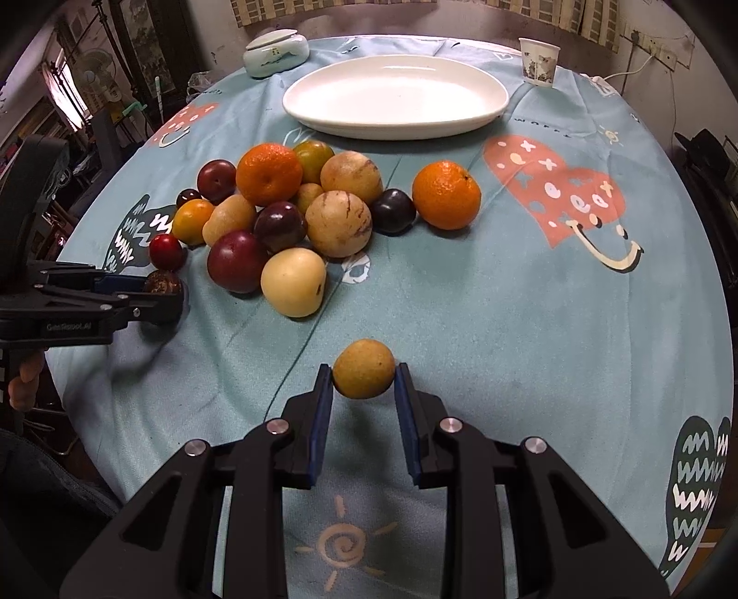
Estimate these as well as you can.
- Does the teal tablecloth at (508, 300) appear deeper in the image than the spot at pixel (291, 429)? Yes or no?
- Yes.
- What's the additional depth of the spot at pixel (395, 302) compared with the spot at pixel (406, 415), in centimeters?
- 7.8 centimeters.
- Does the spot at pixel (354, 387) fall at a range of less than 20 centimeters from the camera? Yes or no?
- Yes.
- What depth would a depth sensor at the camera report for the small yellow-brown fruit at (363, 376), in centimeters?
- 10.7 centimeters.
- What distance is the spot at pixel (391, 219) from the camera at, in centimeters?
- 17.7 centimeters.
